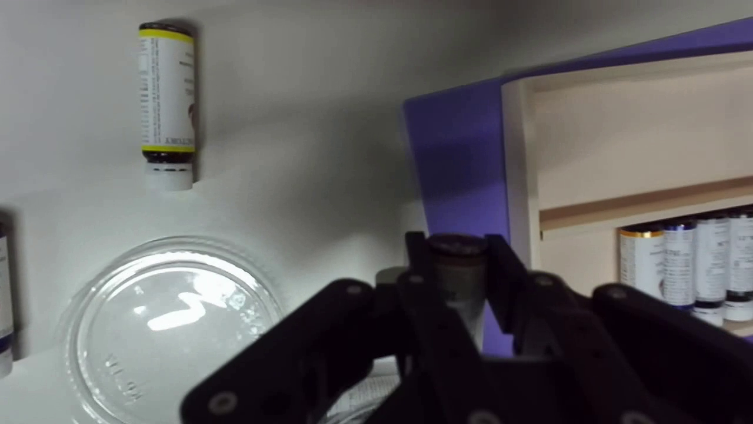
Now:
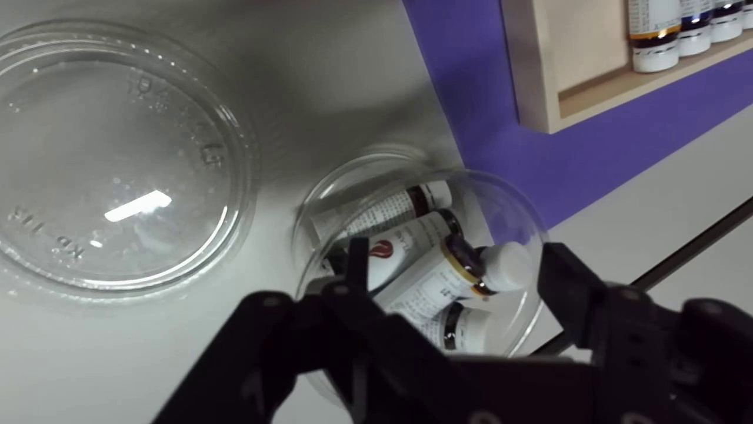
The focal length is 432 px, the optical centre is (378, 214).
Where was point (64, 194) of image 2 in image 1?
[146, 352]
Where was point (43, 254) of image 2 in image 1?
[113, 393]
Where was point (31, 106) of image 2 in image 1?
[150, 288]
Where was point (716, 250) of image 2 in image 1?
out of view
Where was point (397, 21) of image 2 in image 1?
hidden
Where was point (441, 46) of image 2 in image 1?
hidden
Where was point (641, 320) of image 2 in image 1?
on the gripper
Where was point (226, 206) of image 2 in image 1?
hidden
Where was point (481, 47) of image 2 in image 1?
hidden
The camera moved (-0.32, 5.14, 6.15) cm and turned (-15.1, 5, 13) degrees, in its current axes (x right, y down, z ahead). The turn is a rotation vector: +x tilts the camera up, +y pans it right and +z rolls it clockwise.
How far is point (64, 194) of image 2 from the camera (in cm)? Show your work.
Same point in image 1: (146, 352)
Lens distortion: small
Corrected for the turn = (146, 352) rotated by (15.1, -5, -13) degrees = (136, 289)
Shift in y = 289 − 194 = 95 px
Pixels from centre = 289 − 214 = 75 px
Depth = (focal length × move down − pixels from centre × move ahead) ÷ shift = (432 × 5.14 − 75 × 6.15) ÷ 95 = (2220.48 − 461.25) ÷ 95 = 1759.23 ÷ 95 = 18.5 cm
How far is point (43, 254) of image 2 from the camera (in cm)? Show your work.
Same point in image 1: (113, 393)
Lens distortion: small
Corrected for the turn = (113, 393) rotated by (15.1, -5, -13) degrees = (119, 332)
Shift in y = 332 − 254 = 78 px
Pixels from centre = 332 − 214 = 118 px
Depth = (focal length × move down − pixels from centre × move ahead) ÷ shift = (432 × 5.14 − 118 × 6.15) ÷ 78 = (2220.48 − 725.7) ÷ 78 = 1494.78 ÷ 78 = 19.2 cm
